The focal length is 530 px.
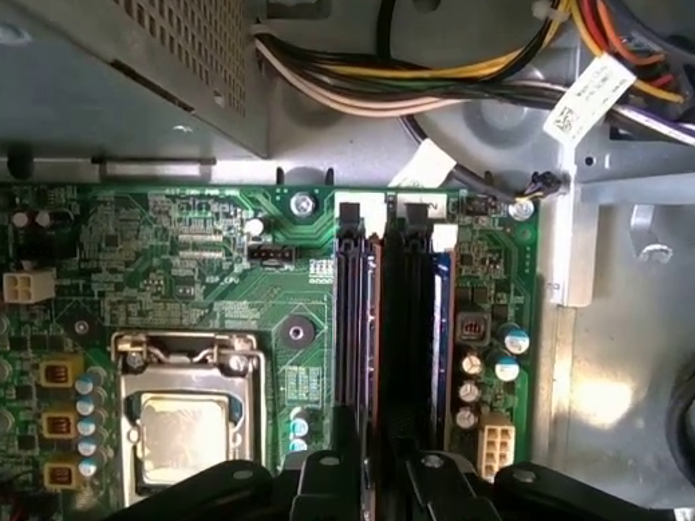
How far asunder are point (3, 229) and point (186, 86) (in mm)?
128

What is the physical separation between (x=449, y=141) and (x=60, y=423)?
16.5 centimetres

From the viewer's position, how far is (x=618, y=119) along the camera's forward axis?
0.161 m

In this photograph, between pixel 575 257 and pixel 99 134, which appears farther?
pixel 575 257

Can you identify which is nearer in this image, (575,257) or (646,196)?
(646,196)

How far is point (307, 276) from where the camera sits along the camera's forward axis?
7.02 inches

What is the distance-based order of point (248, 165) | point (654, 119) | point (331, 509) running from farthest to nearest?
point (248, 165)
point (654, 119)
point (331, 509)

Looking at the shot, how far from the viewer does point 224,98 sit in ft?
0.385

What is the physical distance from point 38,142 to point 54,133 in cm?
2.5

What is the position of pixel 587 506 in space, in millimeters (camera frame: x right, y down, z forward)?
(41, 42, 91)

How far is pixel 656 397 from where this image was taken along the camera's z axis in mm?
201

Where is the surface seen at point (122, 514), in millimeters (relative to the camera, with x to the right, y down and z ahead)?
(-38, 43, 86)

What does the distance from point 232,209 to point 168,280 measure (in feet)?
0.108

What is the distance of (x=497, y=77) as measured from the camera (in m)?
0.172

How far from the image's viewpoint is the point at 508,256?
179 mm

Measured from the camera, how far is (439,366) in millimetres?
154

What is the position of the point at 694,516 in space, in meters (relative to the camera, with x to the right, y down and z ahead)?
(0.114, 0.084, 0.175)

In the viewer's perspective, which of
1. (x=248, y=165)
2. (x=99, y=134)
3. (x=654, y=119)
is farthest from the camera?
(x=248, y=165)

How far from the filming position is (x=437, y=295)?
0.156m

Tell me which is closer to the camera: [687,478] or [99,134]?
[99,134]

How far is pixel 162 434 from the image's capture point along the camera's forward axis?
0.586 feet

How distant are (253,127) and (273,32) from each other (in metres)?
0.045

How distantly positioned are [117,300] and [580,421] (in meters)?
0.175
